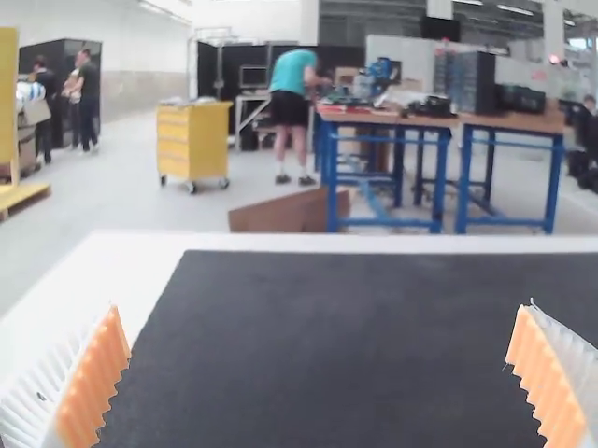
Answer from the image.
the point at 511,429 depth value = 46.4 cm
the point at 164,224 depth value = 344.3 cm
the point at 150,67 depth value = 843.1 cm
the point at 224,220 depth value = 361.0 cm
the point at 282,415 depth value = 49.7 cm
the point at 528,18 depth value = 803.0 cm
